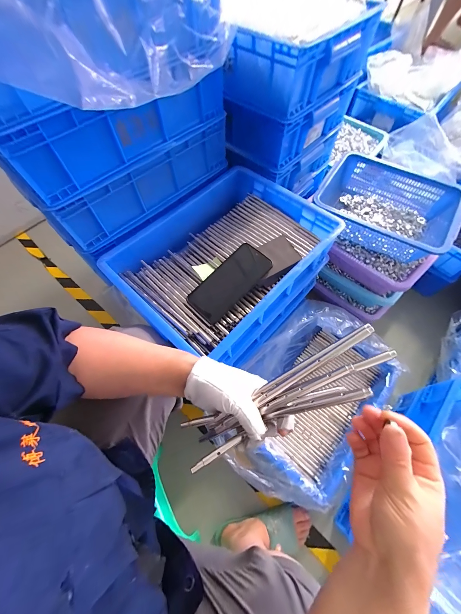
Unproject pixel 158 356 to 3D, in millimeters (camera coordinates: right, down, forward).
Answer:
(-89, 62, 294)

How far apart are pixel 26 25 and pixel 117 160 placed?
0.186 meters

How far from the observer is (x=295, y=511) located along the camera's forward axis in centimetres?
57.6

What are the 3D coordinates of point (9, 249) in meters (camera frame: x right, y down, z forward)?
(-0.986, -0.258, 1.048)

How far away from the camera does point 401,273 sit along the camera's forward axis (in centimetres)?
60.0

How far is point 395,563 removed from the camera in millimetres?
173

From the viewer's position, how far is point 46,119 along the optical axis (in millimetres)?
295

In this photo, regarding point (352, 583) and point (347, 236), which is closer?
point (352, 583)

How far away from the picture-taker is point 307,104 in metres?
0.489

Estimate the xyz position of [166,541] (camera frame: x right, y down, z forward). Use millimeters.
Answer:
(-88, 321, 322)

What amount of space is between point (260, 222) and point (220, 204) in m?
0.119

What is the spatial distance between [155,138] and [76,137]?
0.416 ft

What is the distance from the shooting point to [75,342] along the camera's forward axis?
288 millimetres

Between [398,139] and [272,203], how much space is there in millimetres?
585

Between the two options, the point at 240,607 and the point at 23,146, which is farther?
the point at 23,146

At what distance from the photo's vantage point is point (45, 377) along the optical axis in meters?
0.229

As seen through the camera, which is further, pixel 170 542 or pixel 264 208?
pixel 264 208

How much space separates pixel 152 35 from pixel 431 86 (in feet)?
3.572

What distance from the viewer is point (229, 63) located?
1.564ft

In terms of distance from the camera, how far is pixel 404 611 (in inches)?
6.34

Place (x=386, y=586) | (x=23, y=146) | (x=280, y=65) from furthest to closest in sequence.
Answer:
(x=280, y=65)
(x=23, y=146)
(x=386, y=586)

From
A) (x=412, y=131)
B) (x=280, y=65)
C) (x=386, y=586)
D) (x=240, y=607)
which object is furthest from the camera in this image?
(x=412, y=131)

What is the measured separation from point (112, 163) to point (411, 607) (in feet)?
1.996
